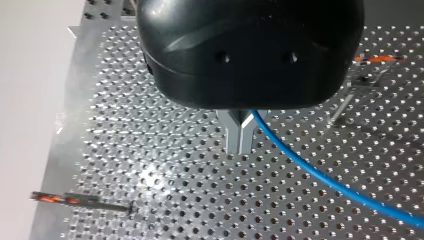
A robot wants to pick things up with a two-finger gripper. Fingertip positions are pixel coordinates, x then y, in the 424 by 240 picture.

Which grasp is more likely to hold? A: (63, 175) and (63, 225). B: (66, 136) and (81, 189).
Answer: A

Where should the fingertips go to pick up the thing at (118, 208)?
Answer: [[64, 216], [73, 185]]

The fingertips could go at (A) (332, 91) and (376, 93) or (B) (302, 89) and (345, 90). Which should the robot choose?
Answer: A

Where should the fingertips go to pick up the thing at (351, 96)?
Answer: [[327, 92], [382, 97]]

